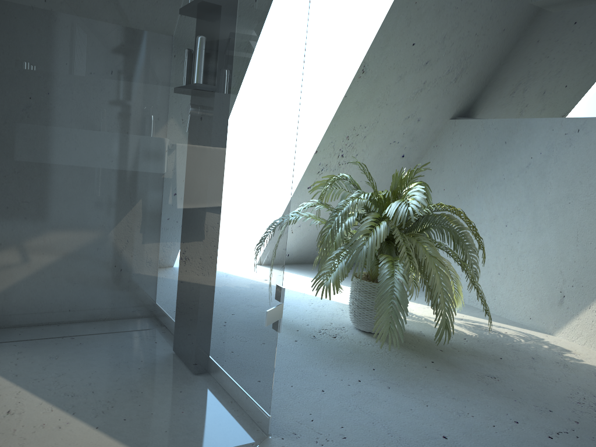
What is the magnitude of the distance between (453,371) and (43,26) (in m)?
2.08

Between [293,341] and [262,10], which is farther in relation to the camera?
[293,341]

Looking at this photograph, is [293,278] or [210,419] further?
[293,278]

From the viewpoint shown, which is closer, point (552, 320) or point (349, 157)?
point (552, 320)

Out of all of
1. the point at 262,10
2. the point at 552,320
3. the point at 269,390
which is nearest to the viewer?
the point at 262,10

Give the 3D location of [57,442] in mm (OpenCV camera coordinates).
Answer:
(-374, 340, 803)

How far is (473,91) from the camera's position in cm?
349

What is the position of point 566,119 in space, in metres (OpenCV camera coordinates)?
(1.51, -0.58, 2.89)

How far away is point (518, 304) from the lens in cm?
313

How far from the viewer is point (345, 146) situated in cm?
343

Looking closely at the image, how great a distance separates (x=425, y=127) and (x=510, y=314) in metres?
1.36

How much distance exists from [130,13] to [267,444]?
1.24 meters

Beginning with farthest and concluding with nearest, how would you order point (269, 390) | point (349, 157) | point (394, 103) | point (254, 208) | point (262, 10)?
point (349, 157)
point (394, 103)
point (269, 390)
point (254, 208)
point (262, 10)

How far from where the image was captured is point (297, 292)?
3324 mm

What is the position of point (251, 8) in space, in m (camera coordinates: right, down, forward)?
(-0.10, -0.48, 1.15)

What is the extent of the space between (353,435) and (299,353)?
672 millimetres

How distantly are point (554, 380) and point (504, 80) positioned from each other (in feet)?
6.52

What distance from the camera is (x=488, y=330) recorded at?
2911mm

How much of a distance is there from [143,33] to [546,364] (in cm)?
237

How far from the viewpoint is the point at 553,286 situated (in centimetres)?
294

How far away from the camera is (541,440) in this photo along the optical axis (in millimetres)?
1722

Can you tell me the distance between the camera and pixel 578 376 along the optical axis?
233 centimetres

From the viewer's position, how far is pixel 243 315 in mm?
1319
